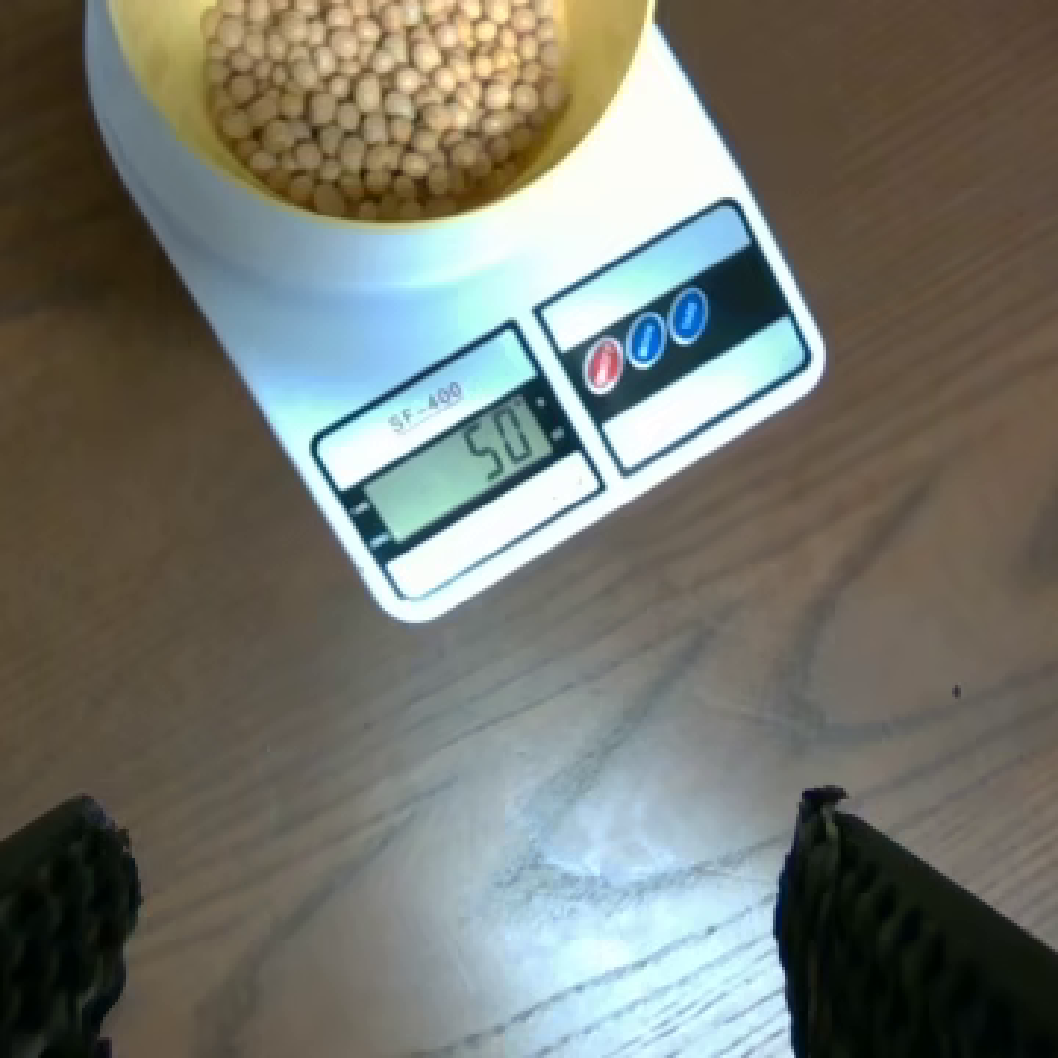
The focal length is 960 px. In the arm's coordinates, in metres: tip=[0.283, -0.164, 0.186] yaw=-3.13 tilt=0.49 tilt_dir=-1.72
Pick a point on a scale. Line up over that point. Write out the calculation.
Scale: pixel (506, 357)
Where the gripper would land: (407, 658)
Error right in the picture ≈ 0.026 m
Error up in the picture ≈ 0.088 m
Picture right, in the arm's axes = (cos(yaw), sin(yaw)) = (cos(-3.13), sin(-3.13)) = (-1.000, -0.012)
Picture up, in the arm's axes = (-sin(yaw), cos(yaw)) = (0.012, -1.000)
Move = error right · picture right + error up · picture up = 0.026 · (-1.000, -0.012) + 0.088 · (0.012, -1.000) = (-0.025, -0.088) m
Goal = tip + move = (0.283, -0.164) + (-0.025, -0.088) = (0.258, -0.252) m
Distance to move = √((-0.025)² + (-0.088)²) = 0.091 m
Lined up before the move (within 0.02 m)? 0.091 ≥ 0.02, so no
